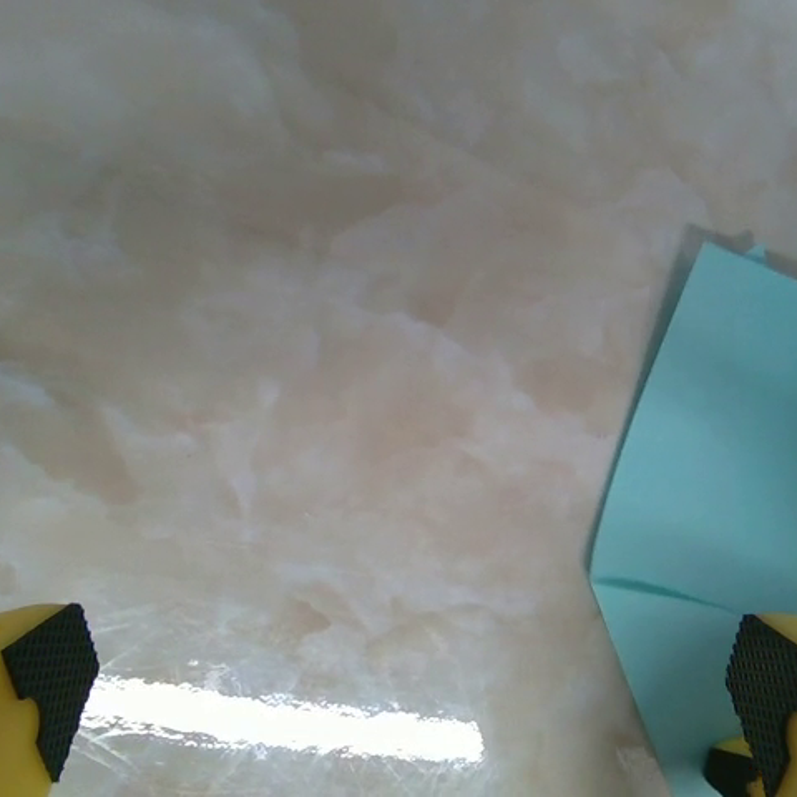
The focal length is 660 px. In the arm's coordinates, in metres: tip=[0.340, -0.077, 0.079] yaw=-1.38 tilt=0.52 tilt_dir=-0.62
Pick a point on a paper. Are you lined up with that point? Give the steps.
Paper: at (779, 397)
Spot straight below the gripper: (303, 522)
Offset right in the image: about 0.150 m
Offset up in the image: about 0.026 m
Image right, in the arm's axes = (cos(yaw), sin(yaw)) = (cos(-1.38), sin(-1.38)) = (0.190, -0.982)
Image up, in the arm's axes = (-sin(yaw), cos(yaw)) = (0.982, 0.190)
Move = offset right * image right + offset up * image up = 0.150 * (0.190, -0.982) + 0.026 * (0.982, 0.190) = (0.054, -0.142) m
Goal = tip + move = (0.340, -0.077) + (0.054, -0.142) = (0.394, -0.219) m
Length of the move = sqrt(0.054^2 + (-0.142)^2) = 0.152 m
Lined up (within 0.02 m)? 0.152 >= 0.02, so no
